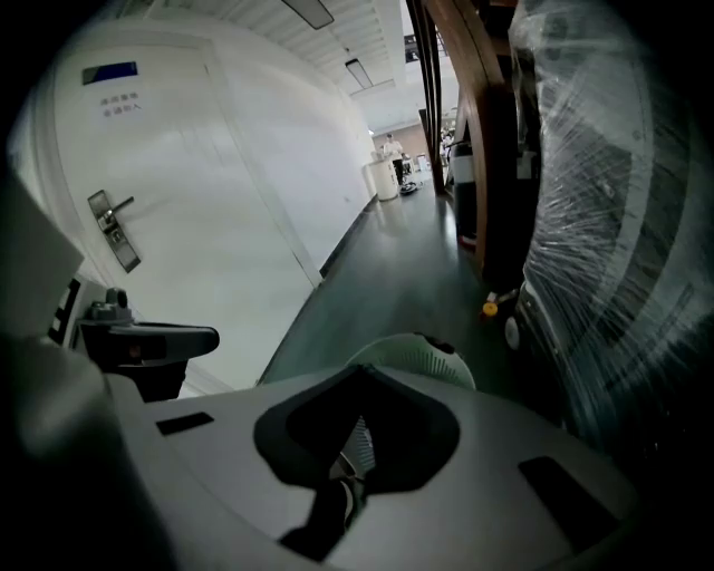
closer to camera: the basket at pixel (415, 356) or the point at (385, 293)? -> basket at pixel (415, 356)
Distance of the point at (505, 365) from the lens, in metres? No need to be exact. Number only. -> 0.49
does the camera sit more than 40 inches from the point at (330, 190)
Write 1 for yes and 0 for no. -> 1
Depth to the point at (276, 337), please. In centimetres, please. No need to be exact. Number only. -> 95
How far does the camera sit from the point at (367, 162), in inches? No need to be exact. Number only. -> 125
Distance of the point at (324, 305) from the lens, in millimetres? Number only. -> 1154
